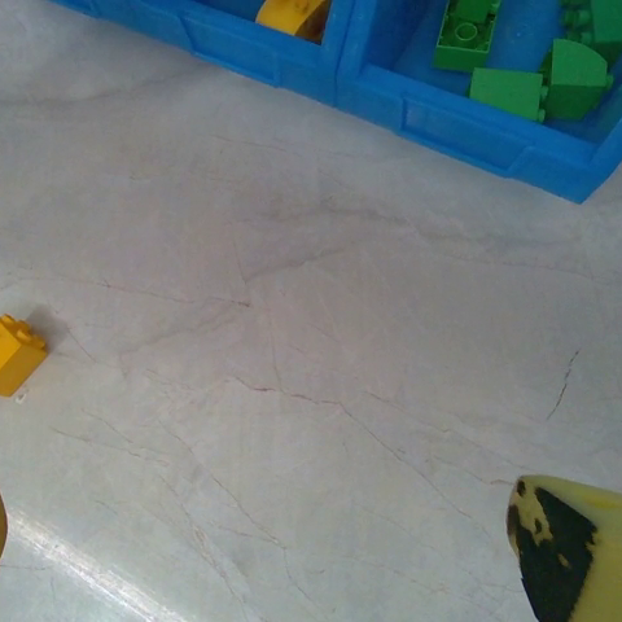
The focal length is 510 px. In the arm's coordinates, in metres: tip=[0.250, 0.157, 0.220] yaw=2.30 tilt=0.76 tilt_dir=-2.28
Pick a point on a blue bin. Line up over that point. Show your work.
Blue bin: pixel (369, 70)
Where the gripper would land: (300, 479)
Error right in the image ≈ 0.049 m
Error up in the image ≈ 0.220 m
Image right, in the arm's axes = (cos(yaw), sin(yaw)) = (cos(2.30), sin(2.30)) = (-0.666, 0.746)
Image up, in the arm's axes = (-sin(yaw), cos(yaw)) = (-0.746, -0.666)
Move = error right × image right + error up × image up = 0.049 × (-0.666, 0.746) + 0.220 × (-0.746, -0.666) = (-0.197, -0.110) m
Goal = tip + move = (0.250, 0.157) + (-0.197, -0.110) = (0.053, 0.047) m
Length of the move = √((-0.197)² + (-0.110)²) = 0.226 m
Lined up before the move (within 0.02 m)? 0.226 ≥ 0.02, so no
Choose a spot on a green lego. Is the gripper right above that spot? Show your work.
Green lego: pixel (513, 91)
Where the gripper would land: (300, 479)
Error right in the image ≈ 0.132 m
Error up in the image ≈ 0.212 m
Image right, in the arm's axes = (cos(yaw), sin(yaw)) = (cos(2.30), sin(2.30)) = (-0.666, 0.746)
Image up, in the arm's axes = (-sin(yaw), cos(yaw)) = (-0.746, -0.666)
Move = error right × image right + error up × image up = 0.132 × (-0.666, 0.746) + 0.212 × (-0.746, -0.666) = (-0.246, -0.043) m
Goal = tip + move = (0.250, 0.157) + (-0.246, -0.043) = (0.004, 0.114) m
Length of the move = √((-0.246)² + (-0.043)²) = 0.250 m
Lined up (within 0.02 m)? 0.250 ≥ 0.02, so no
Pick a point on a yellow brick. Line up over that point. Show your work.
Yellow brick: pixel (3, 353)
Where the gripper would land: (300, 479)
Error right in the image ≈ -0.176 m
Error up in the image ≈ 0.073 m
Image right, in the arm's axes = (cos(yaw), sin(yaw)) = (cos(2.30), sin(2.30)) = (-0.666, 0.746)
Image up, in the arm's axes = (-sin(yaw), cos(yaw)) = (-0.746, -0.666)
Move = error right × image right + error up × image up = -0.176 × (-0.666, 0.746) + 0.073 × (-0.746, -0.666) = (0.063, -0.180) m
Goal = tip + move = (0.250, 0.157) + (0.063, -0.180) = (0.313, -0.023) m
Length of the move = √(0.063² + (-0.180)²) = 0.191 m
Lined up before the move (within 0.02 m)? 0.191 ≥ 0.02, so no
